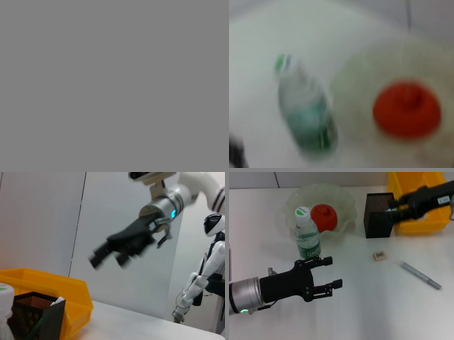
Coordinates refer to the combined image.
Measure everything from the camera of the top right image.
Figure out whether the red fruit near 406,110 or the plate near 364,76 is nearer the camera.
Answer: red fruit
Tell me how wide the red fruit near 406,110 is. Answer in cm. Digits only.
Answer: 8.5
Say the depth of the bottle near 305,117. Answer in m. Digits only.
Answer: 0.354
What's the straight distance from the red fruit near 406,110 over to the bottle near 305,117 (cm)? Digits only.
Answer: 13.1
